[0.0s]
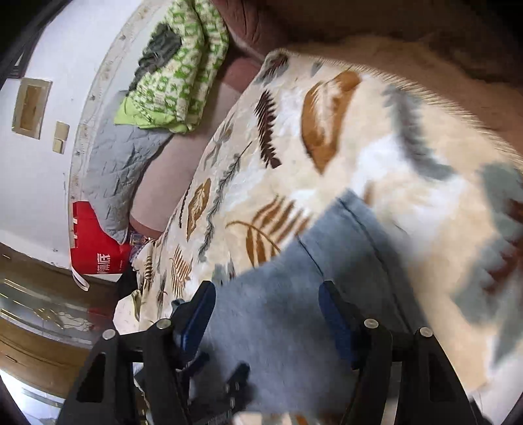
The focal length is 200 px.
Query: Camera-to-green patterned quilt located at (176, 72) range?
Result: About 349 mm.
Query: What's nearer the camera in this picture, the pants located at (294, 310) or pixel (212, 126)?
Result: The pants located at (294, 310).
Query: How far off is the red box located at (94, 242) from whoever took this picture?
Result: About 675 mm.
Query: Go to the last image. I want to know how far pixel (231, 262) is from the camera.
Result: About 295 mm.
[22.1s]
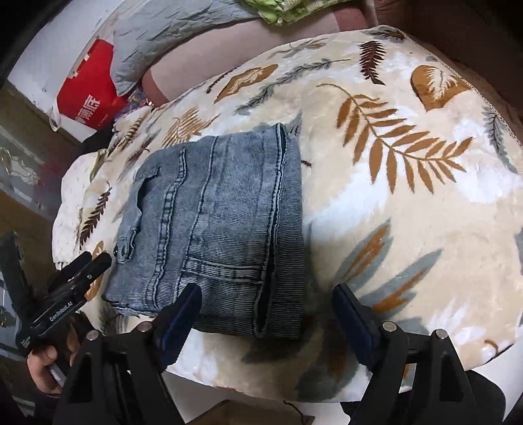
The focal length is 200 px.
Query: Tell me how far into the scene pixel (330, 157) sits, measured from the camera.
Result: About 170 mm.
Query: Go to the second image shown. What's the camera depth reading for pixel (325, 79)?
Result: About 181 mm.
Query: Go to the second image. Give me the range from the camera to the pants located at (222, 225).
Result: About 156 mm.
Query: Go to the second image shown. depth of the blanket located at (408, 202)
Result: About 130 mm.
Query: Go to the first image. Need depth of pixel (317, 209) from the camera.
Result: About 203 mm.
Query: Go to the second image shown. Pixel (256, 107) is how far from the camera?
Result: About 268 mm.
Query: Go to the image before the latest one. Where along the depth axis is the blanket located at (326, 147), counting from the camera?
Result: About 209 mm.
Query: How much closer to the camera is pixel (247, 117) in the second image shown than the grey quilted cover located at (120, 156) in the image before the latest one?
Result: 277 mm.
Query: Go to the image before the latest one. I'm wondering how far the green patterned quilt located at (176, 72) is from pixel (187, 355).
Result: About 558 mm.
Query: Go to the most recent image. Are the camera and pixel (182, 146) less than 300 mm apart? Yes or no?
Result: Yes.
